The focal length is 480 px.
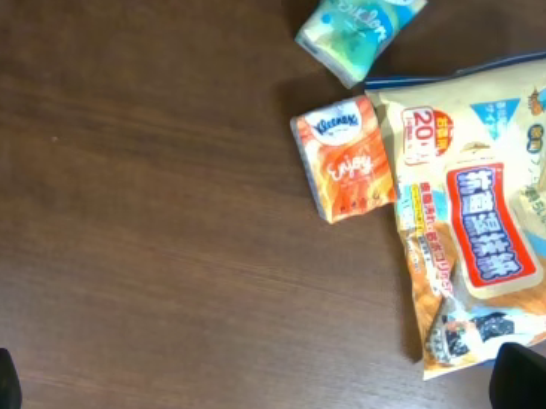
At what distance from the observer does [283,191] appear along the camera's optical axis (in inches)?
13.60

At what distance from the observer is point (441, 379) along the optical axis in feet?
1.23

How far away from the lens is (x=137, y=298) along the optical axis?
0.34 m

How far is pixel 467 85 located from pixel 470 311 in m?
0.15

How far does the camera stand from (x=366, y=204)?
33.1cm

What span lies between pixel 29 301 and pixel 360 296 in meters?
0.23

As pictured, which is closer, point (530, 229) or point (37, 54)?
point (37, 54)

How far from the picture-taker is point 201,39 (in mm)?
330

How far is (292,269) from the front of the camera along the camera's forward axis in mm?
351

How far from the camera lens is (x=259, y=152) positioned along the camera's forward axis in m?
0.34

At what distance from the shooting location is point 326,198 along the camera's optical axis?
329 millimetres

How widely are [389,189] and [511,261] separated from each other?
9.7cm

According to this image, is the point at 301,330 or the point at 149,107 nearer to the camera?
the point at 149,107

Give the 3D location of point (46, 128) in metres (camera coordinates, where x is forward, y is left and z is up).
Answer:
(0.320, 0.153, 0.051)

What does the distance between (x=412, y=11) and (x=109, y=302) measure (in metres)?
0.29

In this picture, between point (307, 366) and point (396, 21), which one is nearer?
point (396, 21)

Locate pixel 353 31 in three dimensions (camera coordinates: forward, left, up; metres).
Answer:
(0.316, -0.052, 0.112)

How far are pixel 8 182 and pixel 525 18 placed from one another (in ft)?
1.27

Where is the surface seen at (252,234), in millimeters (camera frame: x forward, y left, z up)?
(345, 15, -21)

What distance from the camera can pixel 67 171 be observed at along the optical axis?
1.064 ft

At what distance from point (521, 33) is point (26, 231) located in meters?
0.38
